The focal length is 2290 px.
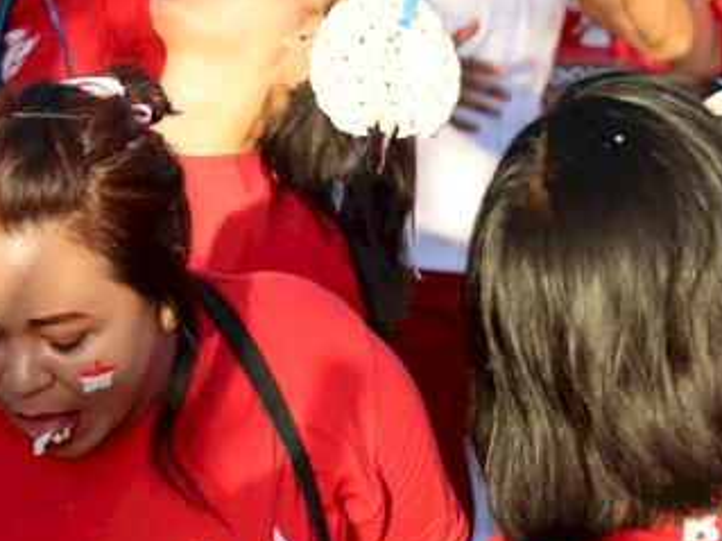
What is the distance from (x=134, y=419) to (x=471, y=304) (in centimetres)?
50

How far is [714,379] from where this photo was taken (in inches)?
79.4

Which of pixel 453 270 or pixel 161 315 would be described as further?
pixel 453 270

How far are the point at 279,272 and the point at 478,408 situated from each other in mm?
727

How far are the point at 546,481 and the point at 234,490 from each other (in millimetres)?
495

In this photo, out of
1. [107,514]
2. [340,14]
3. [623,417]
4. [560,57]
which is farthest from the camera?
[560,57]

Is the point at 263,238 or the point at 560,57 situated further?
the point at 560,57

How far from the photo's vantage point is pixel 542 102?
15.5 ft

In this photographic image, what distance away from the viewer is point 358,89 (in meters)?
3.01

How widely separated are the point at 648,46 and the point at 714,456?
2565 millimetres

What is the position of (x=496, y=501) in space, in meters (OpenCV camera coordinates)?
(0.12, 0.21, 2.14)

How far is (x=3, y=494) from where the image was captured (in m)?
2.40

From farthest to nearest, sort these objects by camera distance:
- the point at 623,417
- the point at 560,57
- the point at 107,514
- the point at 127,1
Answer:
1. the point at 560,57
2. the point at 127,1
3. the point at 107,514
4. the point at 623,417

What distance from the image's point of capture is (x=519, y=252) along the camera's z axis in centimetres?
205

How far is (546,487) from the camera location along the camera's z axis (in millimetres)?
2089

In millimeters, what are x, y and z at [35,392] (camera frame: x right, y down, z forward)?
(-332, 125, 2329)

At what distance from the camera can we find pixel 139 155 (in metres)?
2.46

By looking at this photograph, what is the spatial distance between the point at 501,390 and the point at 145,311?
47 cm

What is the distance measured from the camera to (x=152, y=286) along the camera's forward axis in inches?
95.7

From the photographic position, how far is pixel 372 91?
118 inches

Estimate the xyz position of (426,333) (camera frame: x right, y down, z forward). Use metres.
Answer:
(0.12, 0.11, 4.18)

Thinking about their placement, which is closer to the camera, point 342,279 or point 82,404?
point 82,404

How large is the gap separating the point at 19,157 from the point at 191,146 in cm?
85
